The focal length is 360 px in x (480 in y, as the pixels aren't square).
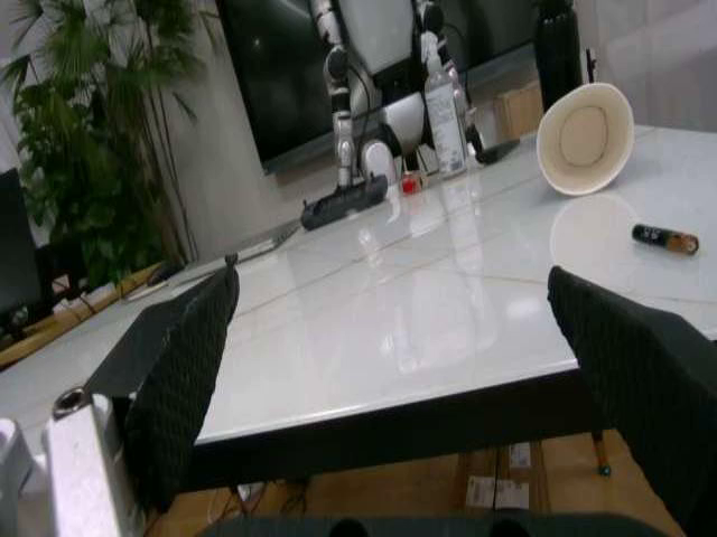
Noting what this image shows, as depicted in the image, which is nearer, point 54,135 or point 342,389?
point 342,389

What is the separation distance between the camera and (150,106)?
2.688 m

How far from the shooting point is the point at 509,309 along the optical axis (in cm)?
26.1

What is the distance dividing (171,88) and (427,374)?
10.215 ft

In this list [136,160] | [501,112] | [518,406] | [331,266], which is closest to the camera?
[518,406]

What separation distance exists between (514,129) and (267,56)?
1.608 m

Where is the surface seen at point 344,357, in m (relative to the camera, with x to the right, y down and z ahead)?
(-0.010, 0.053, 0.293)

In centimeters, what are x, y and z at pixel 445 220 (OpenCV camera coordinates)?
(12.4, -5.2, 50.5)

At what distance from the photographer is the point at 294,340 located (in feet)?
1.176

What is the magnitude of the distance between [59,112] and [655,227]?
271.0 centimetres

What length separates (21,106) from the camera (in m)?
2.299

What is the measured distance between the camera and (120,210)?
2572mm

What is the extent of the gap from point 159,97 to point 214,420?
293.3cm

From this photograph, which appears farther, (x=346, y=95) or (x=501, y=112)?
(x=501, y=112)

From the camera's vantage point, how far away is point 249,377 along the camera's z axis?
0.325 meters

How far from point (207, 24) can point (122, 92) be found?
2.240 ft

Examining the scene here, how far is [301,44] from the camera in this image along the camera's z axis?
2352mm

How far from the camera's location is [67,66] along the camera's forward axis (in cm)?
204.6

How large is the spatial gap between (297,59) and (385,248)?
2.185 meters

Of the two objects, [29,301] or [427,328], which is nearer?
[427,328]

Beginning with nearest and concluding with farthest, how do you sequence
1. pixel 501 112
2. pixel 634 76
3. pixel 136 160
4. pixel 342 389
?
pixel 342 389 → pixel 634 76 → pixel 501 112 → pixel 136 160

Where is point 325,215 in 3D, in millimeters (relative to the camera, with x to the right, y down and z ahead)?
(-71, -94, 823)

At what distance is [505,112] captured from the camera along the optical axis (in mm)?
2032
